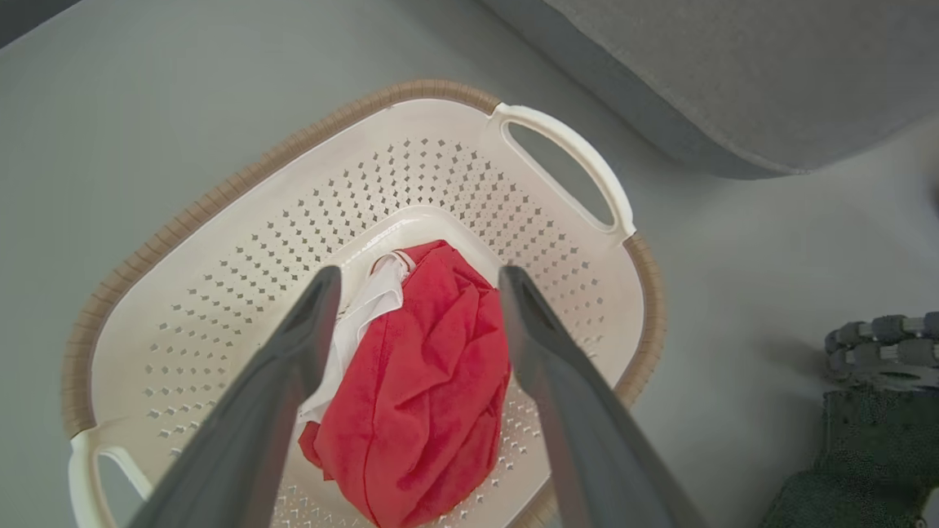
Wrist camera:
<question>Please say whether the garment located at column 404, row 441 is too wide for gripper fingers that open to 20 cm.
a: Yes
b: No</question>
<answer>b</answer>
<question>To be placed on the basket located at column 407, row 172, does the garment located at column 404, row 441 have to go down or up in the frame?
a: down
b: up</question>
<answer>b</answer>
